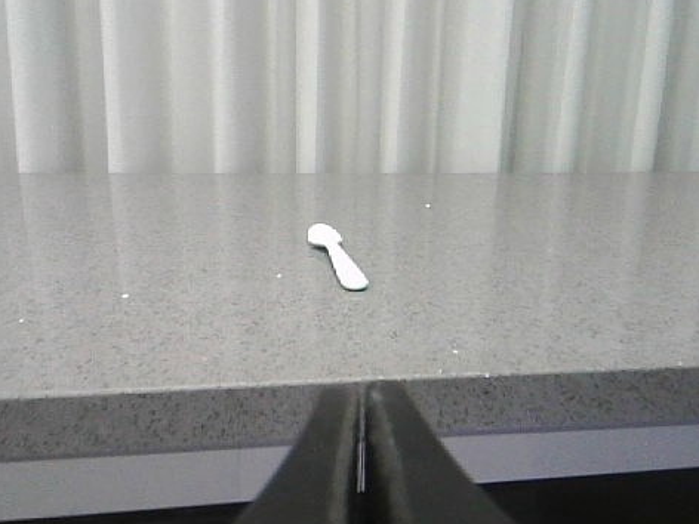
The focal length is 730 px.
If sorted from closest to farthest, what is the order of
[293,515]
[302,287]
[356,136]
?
1. [293,515]
2. [302,287]
3. [356,136]

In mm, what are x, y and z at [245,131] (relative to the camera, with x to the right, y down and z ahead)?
(-147, -185, 1033)

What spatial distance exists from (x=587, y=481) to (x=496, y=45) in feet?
2.299

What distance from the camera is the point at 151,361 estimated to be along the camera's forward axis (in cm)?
45.4

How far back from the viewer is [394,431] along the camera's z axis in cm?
10.4

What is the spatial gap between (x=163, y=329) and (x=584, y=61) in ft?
2.607

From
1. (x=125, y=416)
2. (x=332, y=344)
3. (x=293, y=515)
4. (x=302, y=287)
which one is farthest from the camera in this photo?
(x=302, y=287)

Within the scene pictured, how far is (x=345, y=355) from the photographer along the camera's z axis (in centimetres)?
46.7

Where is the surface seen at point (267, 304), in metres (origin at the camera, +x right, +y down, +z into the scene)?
(-0.061, 0.032, 0.549)

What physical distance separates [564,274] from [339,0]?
0.554m

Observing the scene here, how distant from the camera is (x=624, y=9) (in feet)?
3.444

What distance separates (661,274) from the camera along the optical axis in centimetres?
63.9

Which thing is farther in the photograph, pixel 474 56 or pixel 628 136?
pixel 628 136

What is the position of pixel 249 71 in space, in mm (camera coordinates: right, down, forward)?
(-138, -263, 1014)

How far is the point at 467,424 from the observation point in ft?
1.490

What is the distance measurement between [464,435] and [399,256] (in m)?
0.241

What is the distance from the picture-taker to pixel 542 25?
1.047 metres

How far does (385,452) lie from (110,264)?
57.2 centimetres

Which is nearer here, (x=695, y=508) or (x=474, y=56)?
(x=695, y=508)

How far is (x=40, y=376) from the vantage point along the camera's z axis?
0.435 metres

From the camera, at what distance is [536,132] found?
1091 mm

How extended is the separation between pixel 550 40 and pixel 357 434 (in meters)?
1.045

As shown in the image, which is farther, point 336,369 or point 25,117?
point 25,117
